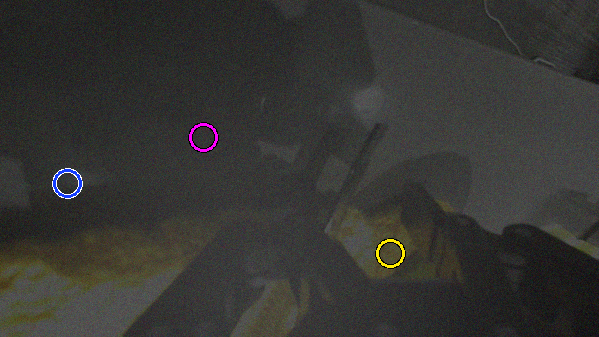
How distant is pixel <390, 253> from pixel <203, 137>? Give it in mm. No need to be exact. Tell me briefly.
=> About 129 millimetres, straight-line.
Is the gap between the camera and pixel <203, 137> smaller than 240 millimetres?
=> yes
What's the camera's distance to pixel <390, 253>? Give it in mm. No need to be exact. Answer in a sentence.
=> I'd say 196 millimetres.
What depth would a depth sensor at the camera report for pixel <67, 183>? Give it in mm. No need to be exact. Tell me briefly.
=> Roughly 102 millimetres from the viewpoint.
